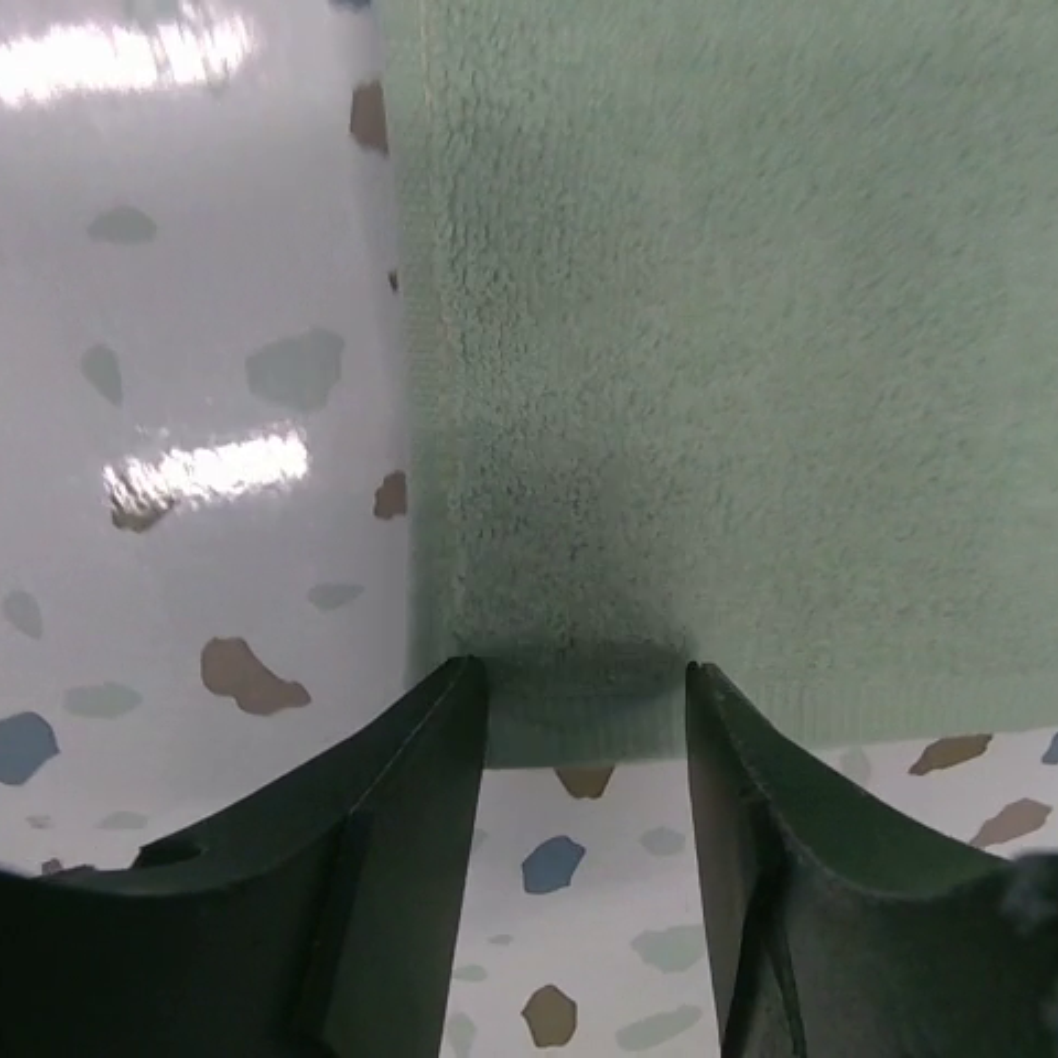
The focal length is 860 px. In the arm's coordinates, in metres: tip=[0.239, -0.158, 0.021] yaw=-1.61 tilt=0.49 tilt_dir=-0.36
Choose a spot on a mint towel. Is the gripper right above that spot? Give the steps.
Mint towel: pixel (858, 331)
Going straight down, the gripper lands at: (575, 654)
Gap right in the picture: about 0.047 m
Gap up in the picture: about 0.057 m
Picture right, in the arm's axes = (cos(yaw), sin(yaw)) = (cos(-1.61), sin(-1.61)) = (-0.039, -0.999)
Picture up, in the arm's axes = (-sin(yaw), cos(yaw)) = (0.999, -0.039)
Move = gap right * picture right + gap up * picture up = 0.047 * (-0.039, -0.999) + 0.057 * (0.999, -0.039) = (0.055, -0.049) m
Target = tip + move = (0.239, -0.158) + (0.055, -0.049) = (0.294, -0.207) m
Distance to move = sqrt(0.055^2 + (-0.049)^2) = 0.074 m
Lined up (within 0.02 m)? 0.074 >= 0.02, so no
